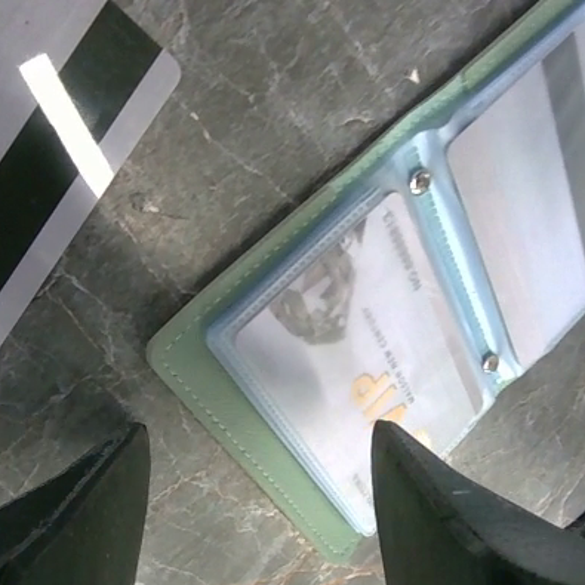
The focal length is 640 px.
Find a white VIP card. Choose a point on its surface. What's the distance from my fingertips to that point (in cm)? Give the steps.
Where the fingertips would meet: pixel (258, 437), depth ≈ 14.9 cm
White VIP card: pixel (341, 351), depth ≈ 16.0 cm
Forward = object depth − fingertip depth = 16.0 − 14.9 = 1.1 cm
Right of the fingertips ≈ 2.1 cm
Down from the fingertips ≈ -2.0 cm
Straight-line distance = √(forward² + right² + down²) = √(1.1² + 2.1² + (-2.0)²) = 3.1 cm
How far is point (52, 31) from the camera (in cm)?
11.1
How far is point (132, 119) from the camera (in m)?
0.123
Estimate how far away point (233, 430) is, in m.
0.159
